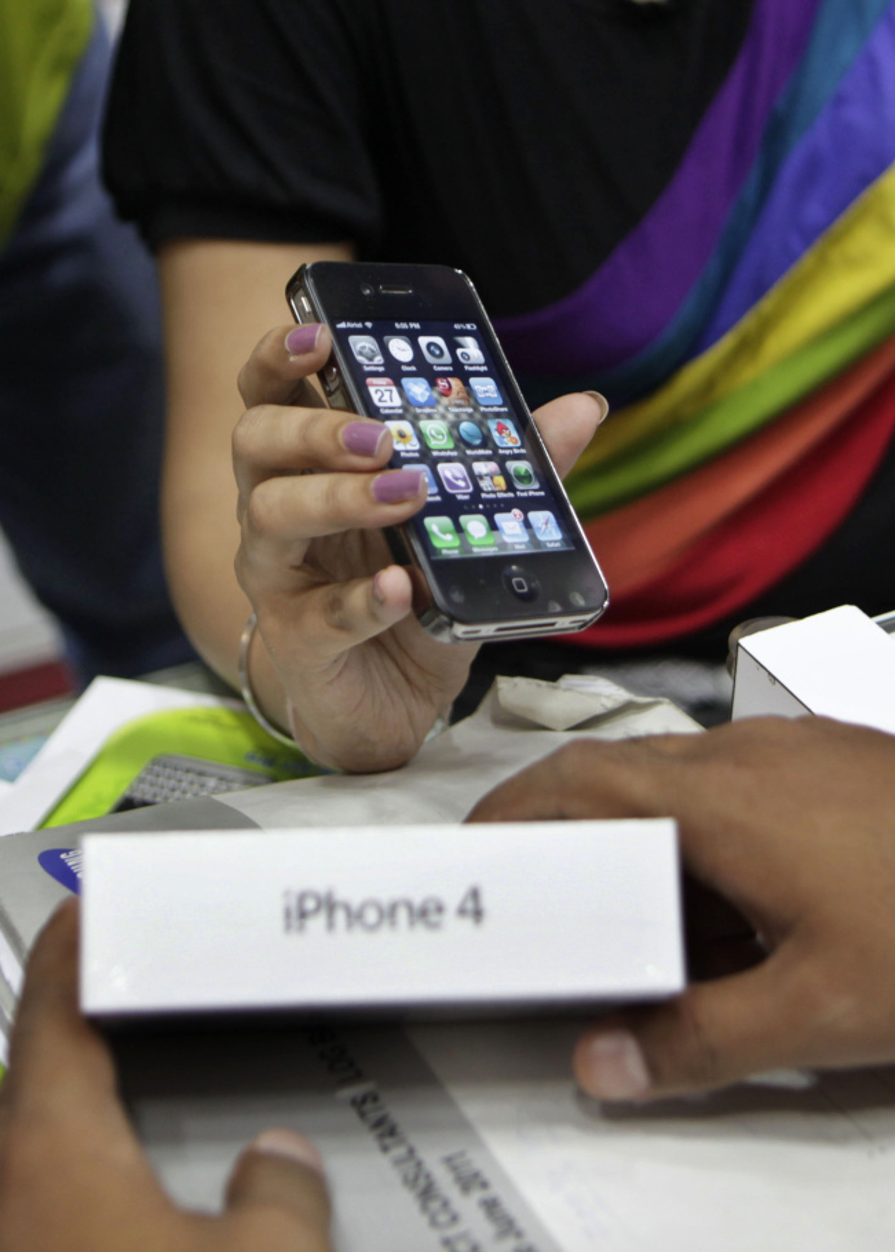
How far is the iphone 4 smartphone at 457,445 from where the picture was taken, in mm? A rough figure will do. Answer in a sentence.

Relative to the camera, the iphone 4 smartphone at 457,445 sits at a depth of 421 millimetres.

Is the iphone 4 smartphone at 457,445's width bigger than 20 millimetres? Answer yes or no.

Yes

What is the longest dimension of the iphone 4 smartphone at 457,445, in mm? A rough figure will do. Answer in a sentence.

Tip to tip, the iphone 4 smartphone at 457,445 measures about 116 millimetres.

